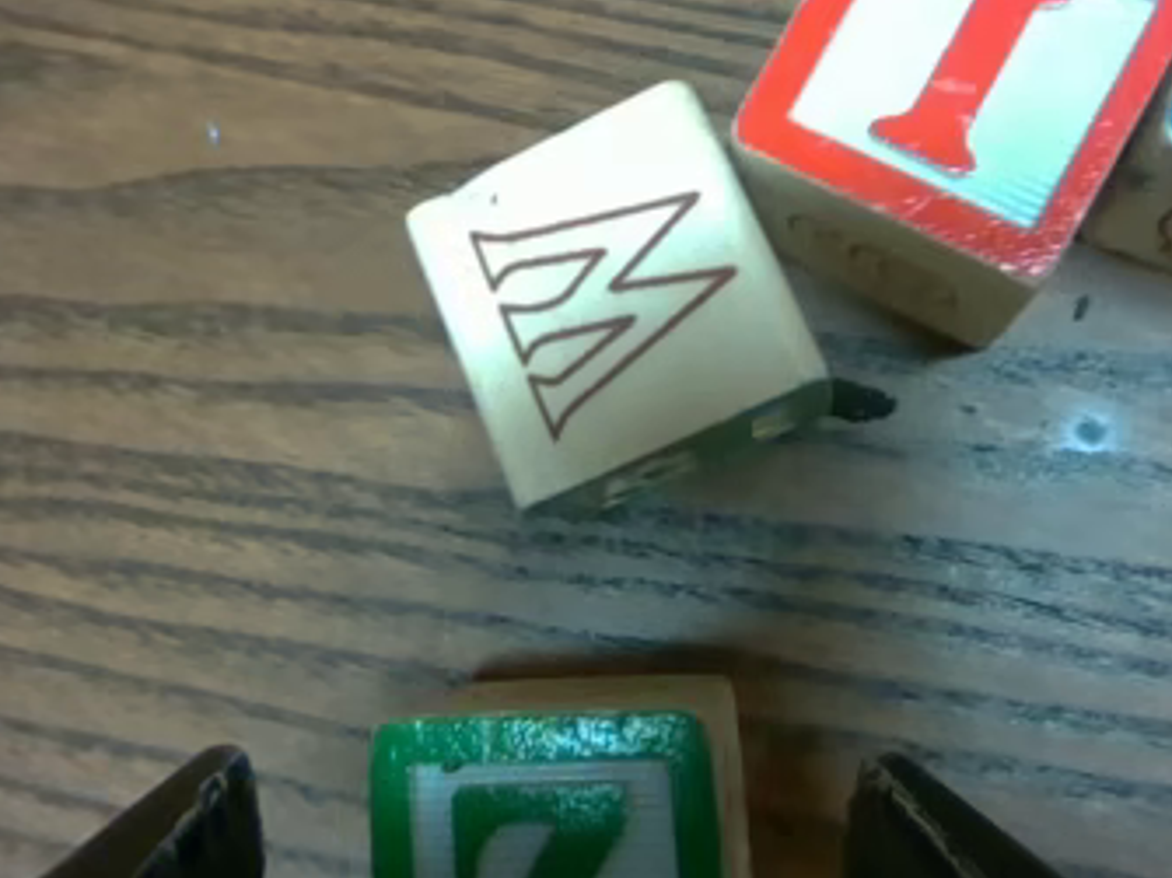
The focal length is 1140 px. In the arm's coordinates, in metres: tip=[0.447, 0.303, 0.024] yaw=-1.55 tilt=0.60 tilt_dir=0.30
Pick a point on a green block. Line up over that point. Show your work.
Green block: at (561, 858)
Going straight down, the gripper lands at: (543, 814)
Error right in the image ~ 0.002 m
Error up in the image ~ -0.004 m
Image right, in the arm's axes = (cos(yaw), sin(yaw)) = (cos(-1.55), sin(-1.55)) = (0.021, -1.000)
Image up, in the arm's axes = (-sin(yaw), cos(yaw)) = (1.000, 0.021)
Move = error right * image right + error up * image up = 0.002 * (0.021, -1.000) + (-0.004) * (1.000, 0.021) = (-0.004, -0.002) m
New position = tip + move = (0.447, 0.303) + (-0.004, -0.002) = (0.443, 0.301) m
Length of the move = sqrt((-0.004)**2 + (-0.002)**2) = 0.004 m
Lined up before moving (within 0.02 m)? 0.004 < 0.02, so yes
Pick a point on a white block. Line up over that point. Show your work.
White block: at (638, 351)
Going straight down, the gripper lands at: (543, 814)
Error right in the image ~ 0.009 m
Error up in the image ~ 0.039 m
Image right, in the arm's axes = (cos(yaw), sin(yaw)) = (cos(-1.55), sin(-1.55)) = (0.021, -1.000)
Image up, in the arm's axes = (-sin(yaw), cos(yaw)) = (1.000, 0.021)
Move = error right * image right + error up * image up = 0.009 * (0.021, -1.000) + 0.039 * (1.000, 0.021) = (0.039, -0.008) m
New position = tip + move = (0.447, 0.303) + (0.039, -0.008) = (0.486, 0.295) m
Length of the move = sqrt(0.039**2 + (-0.008)**2) = 0.040 m
Lined up before moving (within 0.02 m)? 0.040 >= 0.02, so no
